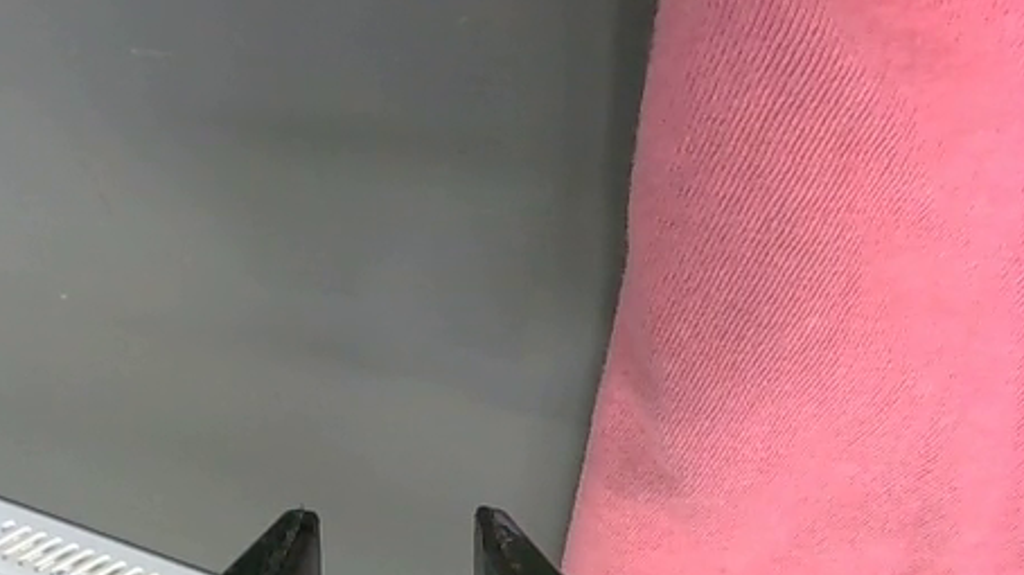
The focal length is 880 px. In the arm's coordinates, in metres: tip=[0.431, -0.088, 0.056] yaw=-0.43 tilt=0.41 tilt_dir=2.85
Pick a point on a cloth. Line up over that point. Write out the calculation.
Cloth: pixel (840, 492)
Spot straight below the gripper: (470, 376)
Offset right in the picture: about 0.066 m
Offset up in the picture: about 0.009 m, ignoring height (the point only appears below the landing spot because of the viewpoint)
Picture right, in the arm's axes = (cos(yaw), sin(yaw)) = (cos(-0.43), sin(-0.43)) = (0.909, -0.417)
Picture up, in the arm's axes = (-sin(yaw), cos(yaw)) = (0.417, 0.909)
Move = offset right * picture right + offset up * picture up = 0.066 * (0.909, -0.417) + 0.009 * (0.417, 0.909) = (0.064, -0.019) m
Target = tip + move = (0.431, -0.088) + (0.064, -0.019) = (0.495, -0.107) m
Distance to move = sqrt(0.064^2 + (-0.019)^2) = 0.067 m
Lined up before the move (within 0.02 m)? 0.067 >= 0.02, so no
